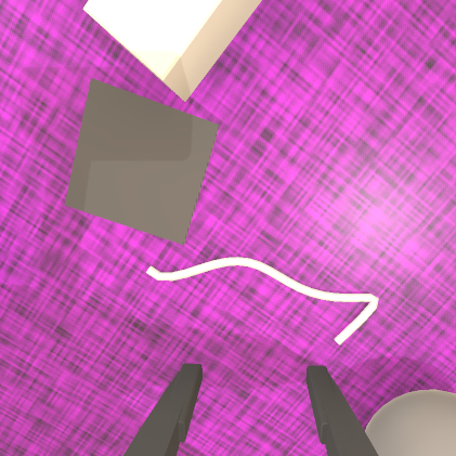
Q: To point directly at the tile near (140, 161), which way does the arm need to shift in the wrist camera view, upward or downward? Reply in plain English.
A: Judging by the wrist camera, the tool tip reaches alignment with the tile near (140, 161) by moving up.
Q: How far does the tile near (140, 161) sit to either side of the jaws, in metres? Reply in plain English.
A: The sideways correction needed to align the end effector with the tile near (140, 161) is 0.05 metres left.
